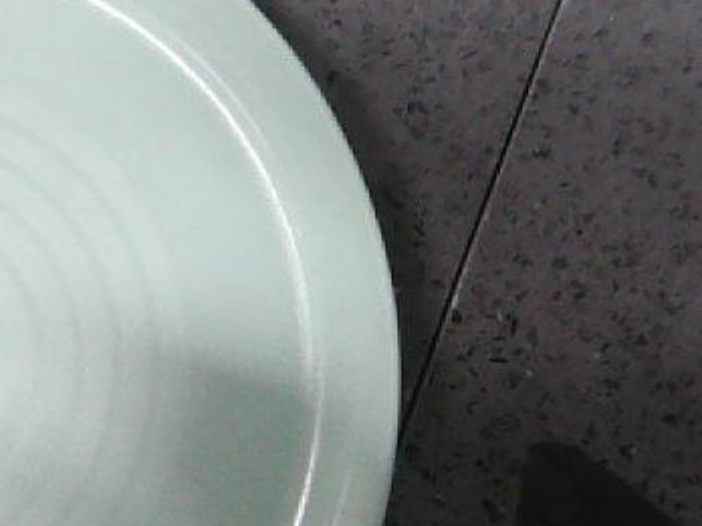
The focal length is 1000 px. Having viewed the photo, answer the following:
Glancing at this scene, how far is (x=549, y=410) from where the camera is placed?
0.19 m

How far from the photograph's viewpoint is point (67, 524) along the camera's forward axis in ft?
0.54

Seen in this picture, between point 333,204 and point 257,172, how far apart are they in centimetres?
1.6

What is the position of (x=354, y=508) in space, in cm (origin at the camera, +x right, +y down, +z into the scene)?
(0.0, 4.0, 16.1)

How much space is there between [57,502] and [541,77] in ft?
0.39

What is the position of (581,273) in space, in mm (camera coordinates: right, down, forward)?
(42, 2, 188)

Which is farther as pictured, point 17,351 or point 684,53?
point 684,53

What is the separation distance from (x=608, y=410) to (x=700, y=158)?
0.05 metres

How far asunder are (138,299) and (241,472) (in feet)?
0.11

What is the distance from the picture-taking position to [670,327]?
0.625 feet

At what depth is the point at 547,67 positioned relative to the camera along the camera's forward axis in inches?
7.63

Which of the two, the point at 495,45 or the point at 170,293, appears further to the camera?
the point at 495,45

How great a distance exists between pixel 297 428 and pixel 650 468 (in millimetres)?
69

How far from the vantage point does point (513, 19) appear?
0.634ft

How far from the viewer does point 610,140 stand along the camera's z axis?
0.19 meters

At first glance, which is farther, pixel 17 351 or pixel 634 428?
pixel 634 428

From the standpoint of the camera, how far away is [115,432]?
167mm

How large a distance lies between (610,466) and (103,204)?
107mm

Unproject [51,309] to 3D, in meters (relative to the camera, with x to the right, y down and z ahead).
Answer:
(-0.052, 0.008, 0.169)

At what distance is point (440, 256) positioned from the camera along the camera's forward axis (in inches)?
7.35

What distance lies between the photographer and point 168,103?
173 mm
